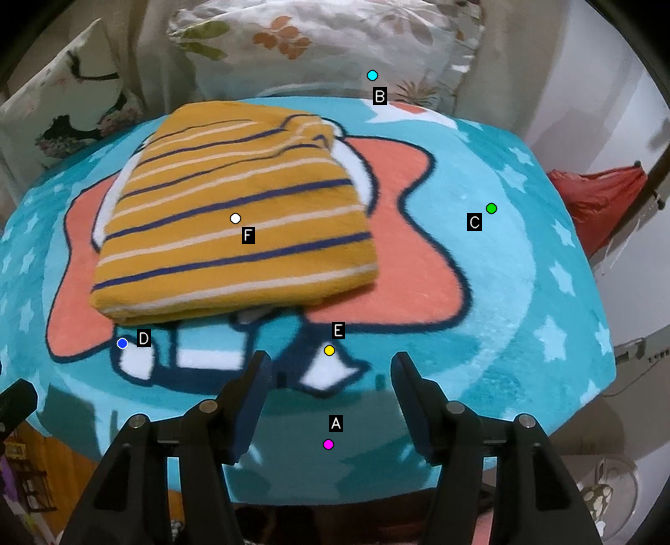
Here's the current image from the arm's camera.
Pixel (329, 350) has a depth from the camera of 7 inches.
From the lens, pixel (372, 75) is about 11 inches away.
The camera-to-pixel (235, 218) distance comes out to 6 inches.
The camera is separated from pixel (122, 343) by 7 inches.
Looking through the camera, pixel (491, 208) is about 10 inches away.
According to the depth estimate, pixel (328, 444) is 6 inches from the camera.
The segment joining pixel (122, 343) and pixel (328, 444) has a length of 8 inches.
